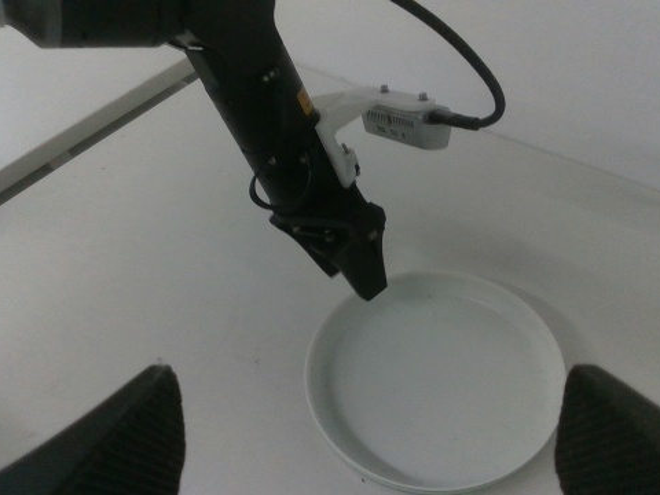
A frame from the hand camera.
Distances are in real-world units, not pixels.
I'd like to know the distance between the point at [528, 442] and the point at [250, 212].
34.1 cm
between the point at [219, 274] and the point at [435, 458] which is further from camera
The point at [219, 274]
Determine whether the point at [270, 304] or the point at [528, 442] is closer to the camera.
The point at [528, 442]
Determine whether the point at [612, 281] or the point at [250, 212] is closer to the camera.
The point at [612, 281]
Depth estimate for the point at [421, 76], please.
70.8 cm
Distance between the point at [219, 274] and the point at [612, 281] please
34.4 cm
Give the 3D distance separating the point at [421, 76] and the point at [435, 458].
44.0 cm
